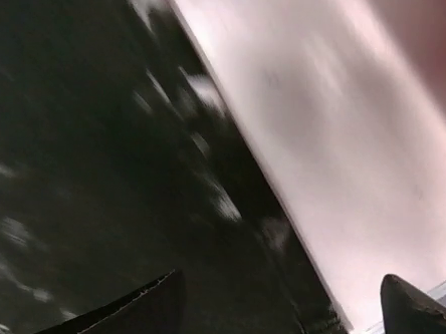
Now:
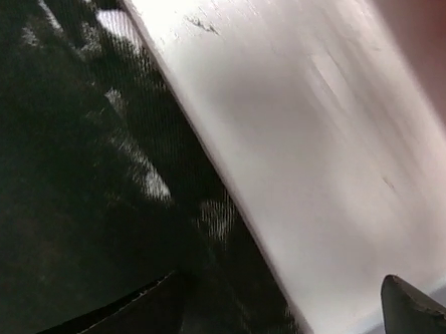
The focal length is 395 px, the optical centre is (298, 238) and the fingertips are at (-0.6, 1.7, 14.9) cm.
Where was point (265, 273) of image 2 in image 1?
[312, 275]
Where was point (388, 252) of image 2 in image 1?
[418, 251]
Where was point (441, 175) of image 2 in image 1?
out of view
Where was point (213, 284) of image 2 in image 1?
[271, 286]
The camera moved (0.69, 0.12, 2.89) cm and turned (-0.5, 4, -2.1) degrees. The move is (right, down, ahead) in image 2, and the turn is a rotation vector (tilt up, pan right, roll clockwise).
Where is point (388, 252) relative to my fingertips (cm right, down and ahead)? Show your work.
Same point in image 1: (418, 251)
Lens distortion: small
Without the rotation = (418, 251) rotated by (0.5, -4, 2.1) degrees = (388, 251)
Parallax in y = 251 - 252 = -1 px, too small to triangulate
Estimated depth: about 15.2 cm
Right of the camera = (x - centre x) * depth / focal length = (388 - 298) * 15.2 / 395 = 3.5 cm
Down from the camera = (y - centre y) * depth / focal length = (252 - 238) * 15.2 / 395 = 0.5 cm
From the fingertips = (right, down, depth) - fingertips = (3.5, 0.5, 15.2) - (-0.6, 1.7, 14.9) = (4.1, -1.2, 0.3) cm
Between the fingers? maybe
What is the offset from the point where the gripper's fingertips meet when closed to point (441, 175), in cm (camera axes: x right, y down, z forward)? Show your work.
Same point in image 1: out of view, so can't triangulate
Estimated depth: about 13.7 cm
Right of the camera = (x - centre x) * depth / focal length = (441 - 298) * 13.7 / 395 = 5.0 cm
Down from the camera = (y - centre y) * depth / focal length = (175 - 238) * 13.7 / 395 = -2.2 cm
From the fingertips = (right, down, depth) - fingertips = (5.0, -2.2, 13.7) - (-0.6, 1.7, 14.9) = (5.6, -3.9, -1.2) cm
Between the fingers? no
